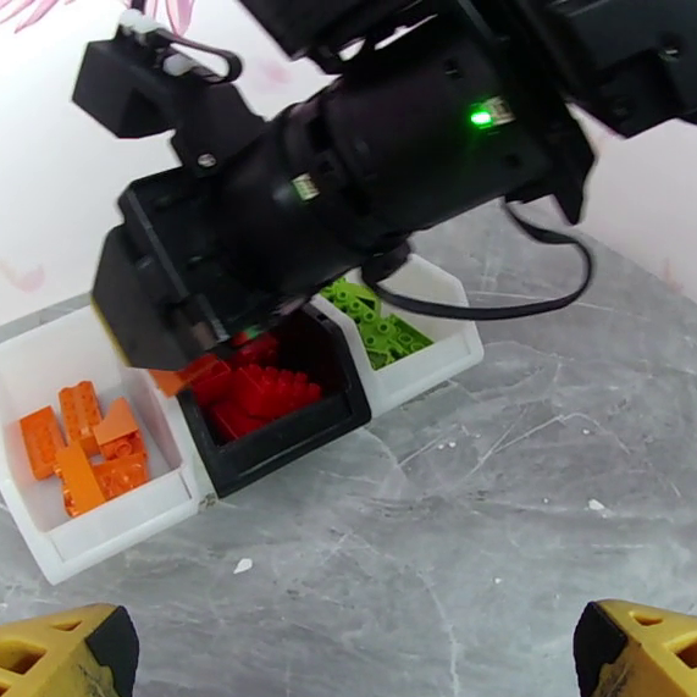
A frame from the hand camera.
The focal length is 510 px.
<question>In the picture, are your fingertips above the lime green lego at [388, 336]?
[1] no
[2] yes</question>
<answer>[1] no</answer>
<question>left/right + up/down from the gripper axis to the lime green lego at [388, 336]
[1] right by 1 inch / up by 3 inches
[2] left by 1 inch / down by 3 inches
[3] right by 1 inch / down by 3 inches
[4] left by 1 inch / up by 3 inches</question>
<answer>[3] right by 1 inch / down by 3 inches</answer>
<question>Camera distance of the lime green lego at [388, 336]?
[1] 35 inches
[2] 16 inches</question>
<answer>[2] 16 inches</answer>
